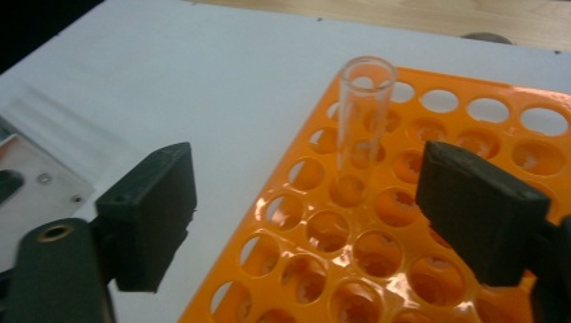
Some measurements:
[request] Which is further into the scene, the surface at [228, 280] or the surface at [120, 203]?
[reply] surface at [228, 280]
[request] The orange rack near [404, 268] is how far from the camera? Use cm. Just the number.
[reply] 11.3
[request] At what distance from the camera does the surface at [318, 257] appear? Use cm. Just the number.
[reply] 12.3
[request] How far apart are the orange rack near [404, 268] and the surface at [318, 257] in real space, point to point? Use cm. Just the number.
[reply] 3.4
[request] In terms of distance from the camera, does the surface at [555, 189] exceed the surface at [140, 195]? (yes/no)
[reply] yes
[request] How far does the surface at [568, 121] lie from the point of view of this shot? Use cm. Just the number.
[reply] 13.1
[request] What depth does the camera see the surface at [144, 117] at? Use cm. Just the number.
[reply] 28.5
